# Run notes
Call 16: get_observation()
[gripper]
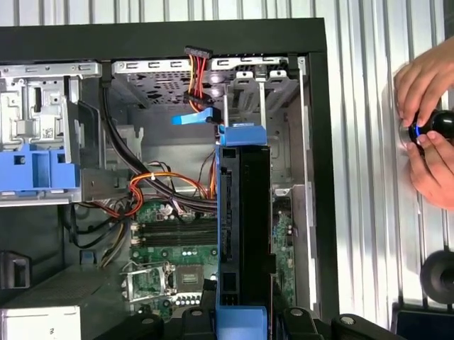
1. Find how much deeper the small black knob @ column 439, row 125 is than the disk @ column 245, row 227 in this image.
about 0.287 metres
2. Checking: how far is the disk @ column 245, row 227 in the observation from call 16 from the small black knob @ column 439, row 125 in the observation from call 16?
about 0.432 metres
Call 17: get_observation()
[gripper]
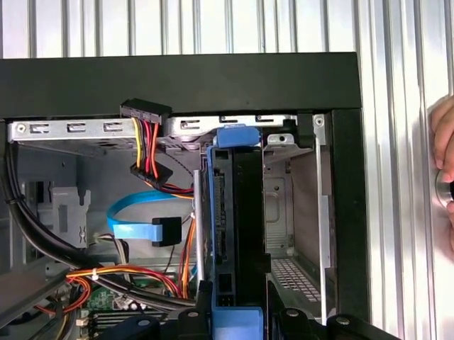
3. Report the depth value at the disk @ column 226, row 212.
about 0.131 metres
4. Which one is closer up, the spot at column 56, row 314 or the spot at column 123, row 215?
the spot at column 56, row 314
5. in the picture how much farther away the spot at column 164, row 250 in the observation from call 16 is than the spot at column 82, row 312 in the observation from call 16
about 0.137 metres
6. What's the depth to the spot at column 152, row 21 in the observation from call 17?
about 0.343 metres
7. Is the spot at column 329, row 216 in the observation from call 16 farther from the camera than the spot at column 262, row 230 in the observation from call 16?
yep
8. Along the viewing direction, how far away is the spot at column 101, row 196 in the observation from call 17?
about 0.335 metres
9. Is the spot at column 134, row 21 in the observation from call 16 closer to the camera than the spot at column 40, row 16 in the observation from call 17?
nope
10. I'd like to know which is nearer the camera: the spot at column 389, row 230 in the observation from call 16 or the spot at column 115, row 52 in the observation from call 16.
the spot at column 115, row 52 in the observation from call 16
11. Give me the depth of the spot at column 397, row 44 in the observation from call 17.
about 0.352 metres
